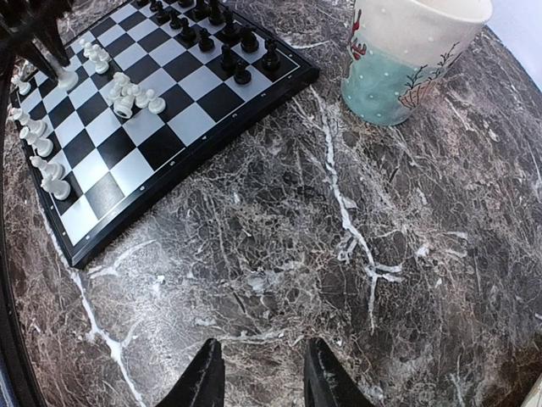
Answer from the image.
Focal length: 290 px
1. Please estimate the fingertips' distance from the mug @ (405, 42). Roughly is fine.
Around 18 centimeters to the mug @ (405, 42).
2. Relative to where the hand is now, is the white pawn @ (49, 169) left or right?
The white pawn @ (49, 169)? left.
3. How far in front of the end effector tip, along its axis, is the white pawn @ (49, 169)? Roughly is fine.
14 centimeters forward.
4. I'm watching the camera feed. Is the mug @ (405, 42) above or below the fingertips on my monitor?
The mug @ (405, 42) appears above the fingertips in the image.
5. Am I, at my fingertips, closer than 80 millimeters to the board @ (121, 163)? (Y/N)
N
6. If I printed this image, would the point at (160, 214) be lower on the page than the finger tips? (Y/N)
N.
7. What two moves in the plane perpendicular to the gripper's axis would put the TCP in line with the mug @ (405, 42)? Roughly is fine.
The alignment correction needed for the mug @ (405, 42) in the gripper's frame is 9 centimeters right and 11 centimeters up.
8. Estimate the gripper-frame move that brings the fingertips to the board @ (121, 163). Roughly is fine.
Move 12 centimeters left, 2 centimeters up and 16 centimeters forward.
